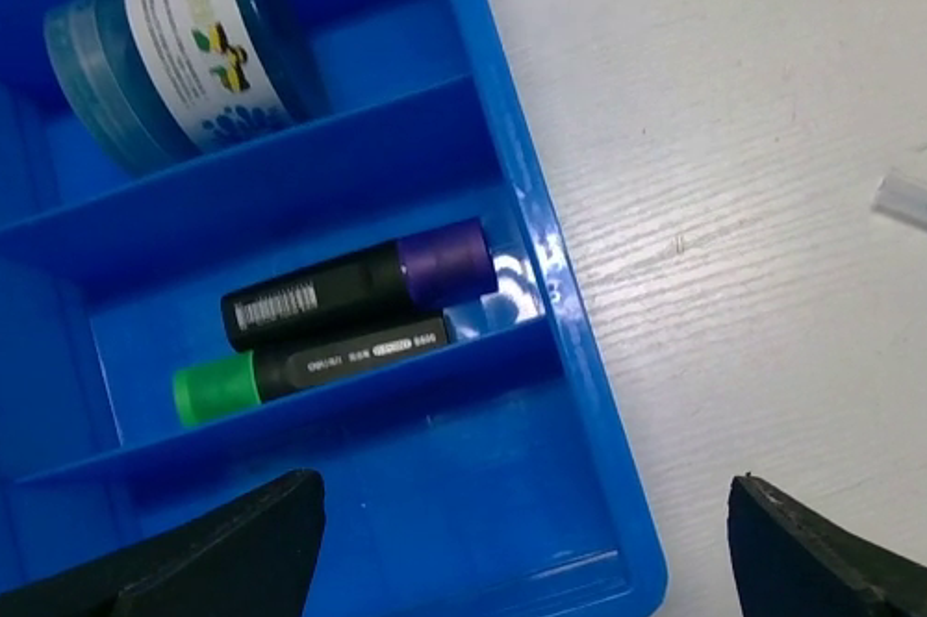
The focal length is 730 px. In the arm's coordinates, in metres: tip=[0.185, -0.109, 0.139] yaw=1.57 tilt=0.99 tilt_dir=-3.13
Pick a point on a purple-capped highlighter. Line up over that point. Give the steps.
Purple-capped highlighter: pixel (395, 280)
Spot straight below the gripper: (544, 488)
Offset right in the image ≈ -0.055 m
Offset up in the image ≈ 0.077 m
Image right, in the arm's axes = (cos(yaw), sin(yaw)) = (cos(1.57), sin(1.57)) = (0.001, 1.000)
Image up, in the arm's axes = (-sin(yaw), cos(yaw)) = (-1.000, 0.001)
Move = offset right · image right + offset up · image up = -0.055 · (0.001, 1.000) + 0.077 · (-1.000, 0.001) = (-0.077, -0.055) m
Target = tip + move = (0.185, -0.109) + (-0.077, -0.055) = (0.108, -0.164) m
Distance to move = √((-0.077)² + (-0.055)²) = 0.095 m
Already lined up (within 0.02 m)? 0.095 ≥ 0.02, so no
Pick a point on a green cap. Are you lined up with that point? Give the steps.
Green cap: pixel (214, 390)
Spot straight below the gripper: (544, 488)
Offset right in the image ≈ -0.122 m
Offset up in the image ≈ 0.037 m
Image right, in the arm's axes = (cos(yaw), sin(yaw)) = (cos(1.57), sin(1.57)) = (0.001, 1.000)
Image up, in the arm's axes = (-sin(yaw), cos(yaw)) = (-1.000, 0.001)
Move = offset right · image right + offset up · image up = -0.122 · (0.001, 1.000) + 0.037 · (-1.000, 0.001) = (-0.037, -0.122) m
Target = tip + move = (0.185, -0.109) + (-0.037, -0.122) = (0.148, -0.231) m
Distance to move = √((-0.037)² + (-0.122)²) = 0.127 m
Lined up (within 0.02 m)? 0.127 ≥ 0.02, so no
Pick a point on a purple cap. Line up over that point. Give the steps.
Purple cap: pixel (447, 265)
Spot straight below the gripper: (544, 488)
Offset right in the image ≈ -0.036 m
Offset up in the image ≈ 0.082 m
Image right, in the arm's axes = (cos(yaw), sin(yaw)) = (cos(1.57), sin(1.57)) = (0.001, 1.000)
Image up, in the arm's axes = (-sin(yaw), cos(yaw)) = (-1.000, 0.001)
Move = offset right · image right + offset up · image up = -0.036 · (0.001, 1.000) + 0.082 · (-1.000, 0.001) = (-0.082, -0.036) m
Target = tip + move = (0.185, -0.109) + (-0.082, -0.036) = (0.103, -0.145) m
Distance to move = √((-0.082)² + (-0.036)²) = 0.090 m
Already lined up (within 0.02 m)? 0.090 ≥ 0.02, so no
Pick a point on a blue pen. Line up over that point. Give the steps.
Blue pen: pixel (909, 201)
Spot straight below the gripper: (544, 488)
Offset right in the image ≈ 0.138 m
Offset up in the image ≈ 0.108 m
Image right, in the arm's axes = (cos(yaw), sin(yaw)) = (cos(1.57), sin(1.57)) = (0.001, 1.000)
Image up, in the arm's axes = (-sin(yaw), cos(yaw)) = (-1.000, 0.001)
Move = offset right · image right + offset up · image up = 0.138 · (0.001, 1.000) + 0.108 · (-1.000, 0.001) = (-0.108, 0.138) m
Target = tip + move = (0.185, -0.109) + (-0.108, 0.138) = (0.077, 0.029) m
Distance to move = √((-0.108)² + 0.138²) = 0.175 m
Already lined up (within 0.02 m)? 0.175 ≥ 0.02, so no
